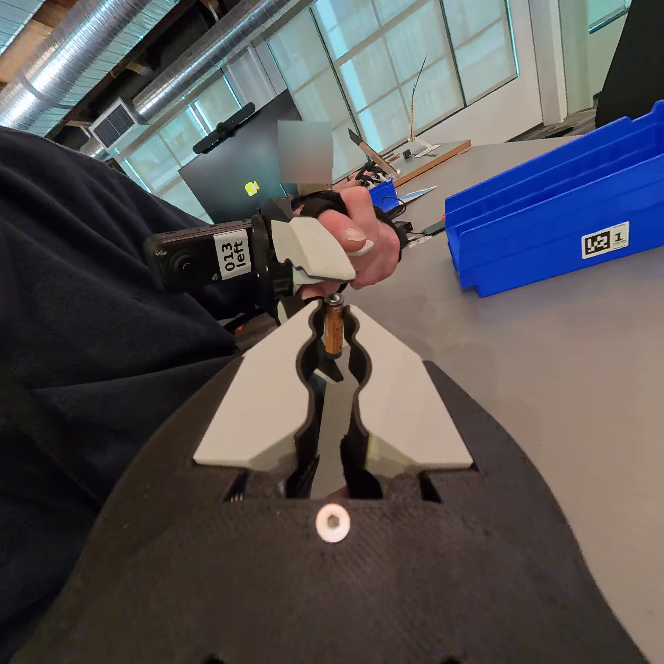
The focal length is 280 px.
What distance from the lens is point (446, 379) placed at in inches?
3.41

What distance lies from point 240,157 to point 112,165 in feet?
8.535

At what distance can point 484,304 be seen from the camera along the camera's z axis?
37.5cm

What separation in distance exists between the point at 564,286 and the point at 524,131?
544.0 centimetres

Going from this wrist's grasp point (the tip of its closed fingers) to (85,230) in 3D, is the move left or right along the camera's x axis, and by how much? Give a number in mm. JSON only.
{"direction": "left", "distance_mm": 228}

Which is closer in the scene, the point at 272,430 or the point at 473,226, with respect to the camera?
the point at 272,430

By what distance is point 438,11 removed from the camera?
11.989 ft

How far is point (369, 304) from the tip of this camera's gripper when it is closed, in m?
0.406

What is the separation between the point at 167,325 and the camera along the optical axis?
0.940ft

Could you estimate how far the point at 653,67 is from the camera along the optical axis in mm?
772

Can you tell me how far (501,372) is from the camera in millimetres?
276

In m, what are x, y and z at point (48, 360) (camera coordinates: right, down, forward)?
(-0.211, 0.021, 0.207)

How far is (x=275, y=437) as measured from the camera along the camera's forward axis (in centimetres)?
6.8

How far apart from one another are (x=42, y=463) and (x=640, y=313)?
0.482 meters

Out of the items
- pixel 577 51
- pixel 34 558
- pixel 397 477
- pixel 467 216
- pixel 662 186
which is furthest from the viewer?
pixel 577 51

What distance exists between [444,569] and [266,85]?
532.3 cm

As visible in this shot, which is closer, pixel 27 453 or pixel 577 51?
pixel 27 453

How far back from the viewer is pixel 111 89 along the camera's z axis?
380.1 cm

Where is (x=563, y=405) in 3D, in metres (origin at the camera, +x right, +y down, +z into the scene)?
(0.186, 0.059, 0.223)

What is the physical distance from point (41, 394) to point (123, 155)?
20.040 feet

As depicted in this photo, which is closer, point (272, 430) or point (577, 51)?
point (272, 430)

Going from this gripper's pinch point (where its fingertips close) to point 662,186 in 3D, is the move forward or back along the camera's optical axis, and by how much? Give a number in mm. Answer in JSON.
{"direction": "forward", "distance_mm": 118}

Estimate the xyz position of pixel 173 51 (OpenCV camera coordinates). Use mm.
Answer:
(-2079, -3680, 3653)

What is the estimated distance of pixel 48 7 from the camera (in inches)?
99.01

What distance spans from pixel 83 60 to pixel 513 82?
16.570 feet

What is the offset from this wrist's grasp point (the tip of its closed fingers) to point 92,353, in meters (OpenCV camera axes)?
(-0.197, 0.033, 0.077)

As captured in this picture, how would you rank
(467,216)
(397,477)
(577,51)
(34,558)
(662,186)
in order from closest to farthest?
(397,477)
(34,558)
(662,186)
(467,216)
(577,51)
